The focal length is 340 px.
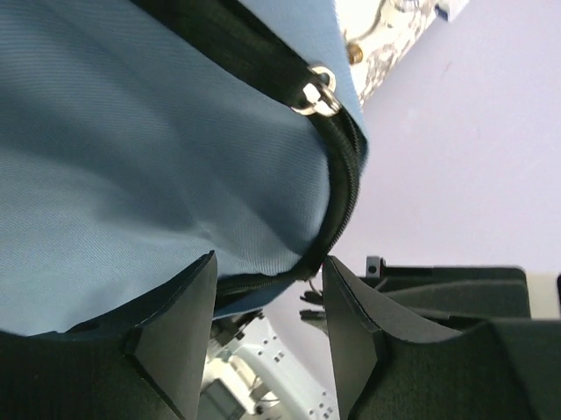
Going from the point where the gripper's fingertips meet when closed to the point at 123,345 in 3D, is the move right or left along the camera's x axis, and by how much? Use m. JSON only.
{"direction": "left", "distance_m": 0.022}

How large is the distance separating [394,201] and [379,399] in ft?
2.27

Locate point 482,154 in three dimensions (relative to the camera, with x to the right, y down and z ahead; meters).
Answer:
(0.378, -0.114, 0.647)

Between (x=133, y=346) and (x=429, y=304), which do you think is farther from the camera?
(x=429, y=304)

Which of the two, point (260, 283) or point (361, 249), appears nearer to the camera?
point (260, 283)

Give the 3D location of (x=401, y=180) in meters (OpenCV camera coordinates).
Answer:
(0.243, -0.070, 0.709)

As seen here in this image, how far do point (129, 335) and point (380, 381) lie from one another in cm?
4.7

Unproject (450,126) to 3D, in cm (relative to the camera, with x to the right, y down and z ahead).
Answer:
(32.5, -17.1, 66.2)

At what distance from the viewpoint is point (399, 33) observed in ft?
1.77

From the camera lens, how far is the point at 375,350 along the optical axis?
0.06 metres

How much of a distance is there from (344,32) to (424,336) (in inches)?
17.10

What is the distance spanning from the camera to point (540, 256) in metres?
0.63

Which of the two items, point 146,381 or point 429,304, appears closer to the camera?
point 146,381

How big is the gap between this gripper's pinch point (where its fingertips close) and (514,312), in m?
0.14

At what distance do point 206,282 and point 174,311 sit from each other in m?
0.04

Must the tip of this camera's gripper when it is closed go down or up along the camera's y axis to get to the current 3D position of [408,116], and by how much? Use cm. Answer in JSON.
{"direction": "up", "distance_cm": 21.5}

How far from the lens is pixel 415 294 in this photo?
18.3 centimetres

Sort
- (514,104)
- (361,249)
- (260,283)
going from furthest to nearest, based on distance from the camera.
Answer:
(361,249) → (514,104) → (260,283)

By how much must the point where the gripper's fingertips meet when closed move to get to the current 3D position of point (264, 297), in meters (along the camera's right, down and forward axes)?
(-0.003, 0.023, 0.026)

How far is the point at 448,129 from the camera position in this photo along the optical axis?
0.66 meters

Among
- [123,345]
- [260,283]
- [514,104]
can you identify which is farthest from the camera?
[514,104]

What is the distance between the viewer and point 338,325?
10.1 centimetres

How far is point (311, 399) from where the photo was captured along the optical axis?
0.50 meters

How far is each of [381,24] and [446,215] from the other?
40.4 cm

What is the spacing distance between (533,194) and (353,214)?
13.17 inches

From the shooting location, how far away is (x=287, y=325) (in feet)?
2.63

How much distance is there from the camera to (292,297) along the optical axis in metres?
0.79
